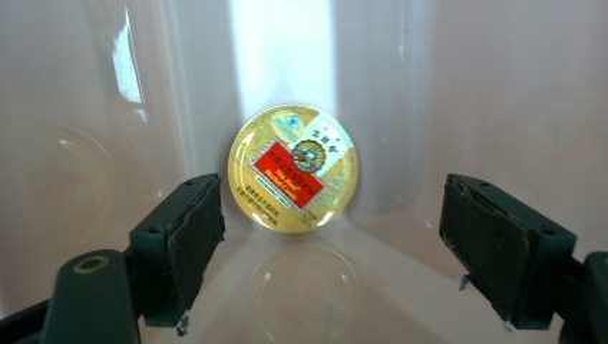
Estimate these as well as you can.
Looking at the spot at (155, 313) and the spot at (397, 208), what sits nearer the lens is the spot at (155, 313).
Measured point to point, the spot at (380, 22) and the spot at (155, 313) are 17.4cm apart.
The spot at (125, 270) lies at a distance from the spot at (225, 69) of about 13.6cm.
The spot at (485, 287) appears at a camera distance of 7.9cm.
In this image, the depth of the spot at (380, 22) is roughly 17.4cm.
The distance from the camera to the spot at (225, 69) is 17.4cm.
